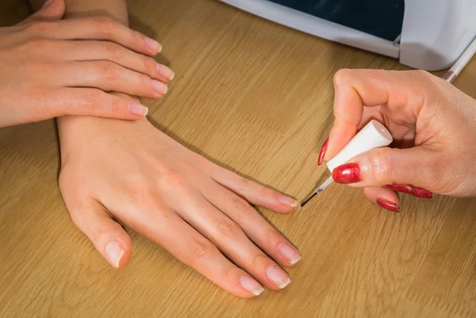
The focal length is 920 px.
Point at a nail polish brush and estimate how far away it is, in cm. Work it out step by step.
Position in the image: (357, 148)
Opposite edges: (301, 203), (383, 126)
Size in pixels = √((383 - 301)² + (203 - 126)²) = 112 px
Real size ≈ 7.0 cm
Depth = focal length · real size / size in pixels = 920 · 7.0 / 112 = 57.5 cm
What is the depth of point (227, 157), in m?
0.67
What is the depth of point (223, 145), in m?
0.68
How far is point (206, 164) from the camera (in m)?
0.66
